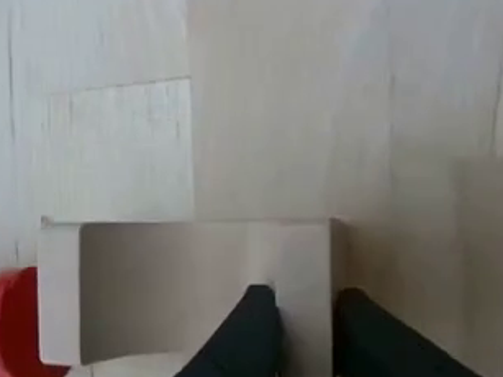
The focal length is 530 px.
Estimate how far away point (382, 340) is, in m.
0.081
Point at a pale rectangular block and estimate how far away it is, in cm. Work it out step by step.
Location: (141, 281)
Opposite edges: (40, 301), (331, 301)
Apparent size = 331 − 40 = 291 px
True size ≈ 5.7 cm
Depth = focal length × true size ÷ apparent size = 530 × 5.7 ÷ 291 = 10.4 cm
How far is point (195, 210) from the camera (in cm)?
12.4
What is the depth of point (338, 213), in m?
0.115
